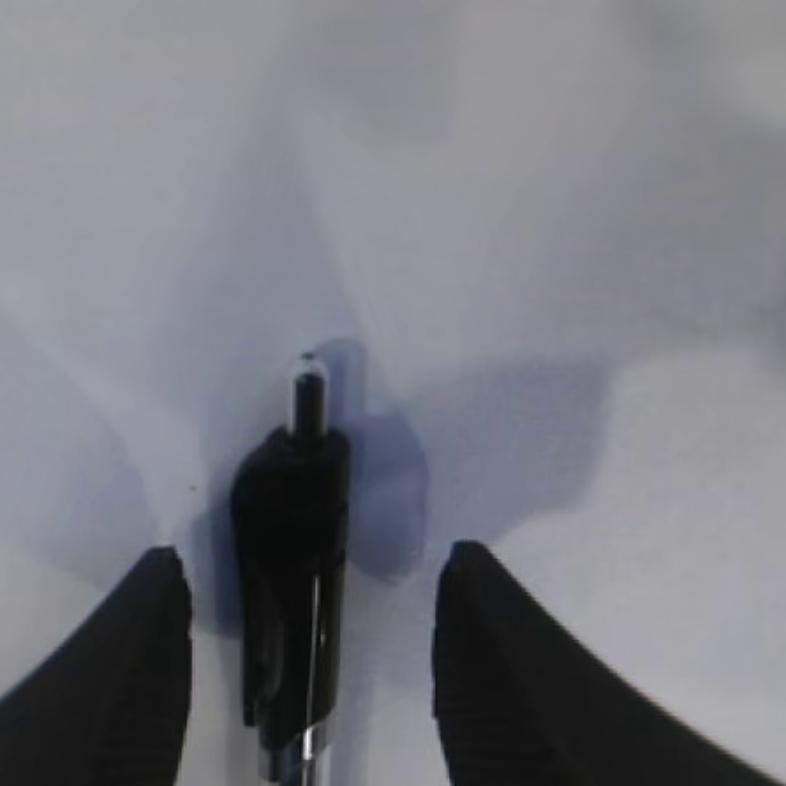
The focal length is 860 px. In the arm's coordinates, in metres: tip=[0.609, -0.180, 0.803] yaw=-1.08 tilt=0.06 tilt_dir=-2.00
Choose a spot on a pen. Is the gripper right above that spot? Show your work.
Pen: at (295, 480)
Spot straight below the gripper: (306, 570)
Offset right in the image ≈ -0.001 m
Offset up in the image ≈ 0.017 m
Image right, in the arm's axes = (cos(yaw), sin(yaw)) = (cos(-1.08), sin(-1.08)) = (0.471, -0.882)
Image up, in the arm's axes = (-sin(yaw), cos(yaw)) = (0.882, 0.471)
Move = offset right · image right + offset up · image up = -0.001 · (0.471, -0.882) + 0.017 · (0.882, 0.471) = (0.015, 0.009) m
Goal = tip + move = (0.609, -0.180) + (0.015, 0.009) = (0.624, -0.171) m
Length of the move = √(0.015² + 0.009²) = 0.017 m
Lined up (within 0.02 m)? 0.017 < 0.02, so yes
